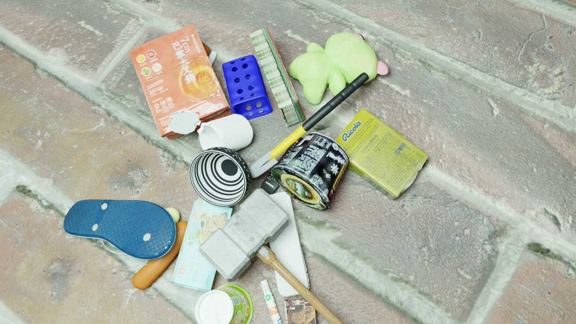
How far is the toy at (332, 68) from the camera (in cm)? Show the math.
Edge pixels: (292, 78), (369, 44)
Actual size ≈ 18.7 cm
Apparent size = √((369 − 292)² + (78 − 44)²) = 84 px
Focal length ≈ 410 px
Depth = focal length × actual size ÷ apparent size = 410 × 18.7 ÷ 84 = 91.3 cm
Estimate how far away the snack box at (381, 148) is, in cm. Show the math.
Edge pixels: (344, 129), (414, 180)
Actual size ≈ 18.3 cm
Apparent size = √((414 − 344)² + (180 − 129)²) = 87 px
Depth = focal length × actual size ÷ apparent size = 410 × 18.3 ÷ 87 = 86.2 cm
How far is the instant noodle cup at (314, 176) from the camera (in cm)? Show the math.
Edge pixels: (337, 143), (292, 197)
Actual size ≈ 14.3 cm
Apparent size = √((337 − 292)² + (197 − 143)²) = 70 px
Depth = focal length × actual size ÷ apparent size = 410 × 14.3 ÷ 70 = 83.8 cm
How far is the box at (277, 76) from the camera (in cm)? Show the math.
Edge pixels: (257, 30), (297, 123)
Actual size ≈ 22.5 cm
Apparent size = √((297 − 257)² + (123 − 30)²) = 101 px
Depth = focal length × actual size ÷ apparent size = 410 × 22.5 ÷ 101 = 91.3 cm
